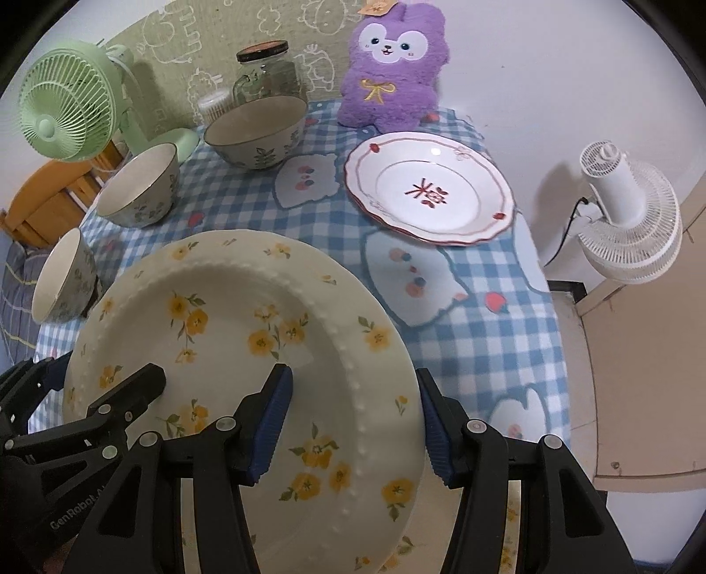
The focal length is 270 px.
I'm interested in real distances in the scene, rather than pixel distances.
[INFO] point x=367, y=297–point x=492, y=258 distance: 0.181 metres
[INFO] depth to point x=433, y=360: 0.195 metres
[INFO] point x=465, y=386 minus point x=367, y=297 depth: 0.073 metres
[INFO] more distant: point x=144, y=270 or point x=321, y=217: Point x=321, y=217
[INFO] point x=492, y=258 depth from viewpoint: 0.234 metres
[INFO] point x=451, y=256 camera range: 0.236 metres
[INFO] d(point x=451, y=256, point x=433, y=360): 0.100 metres
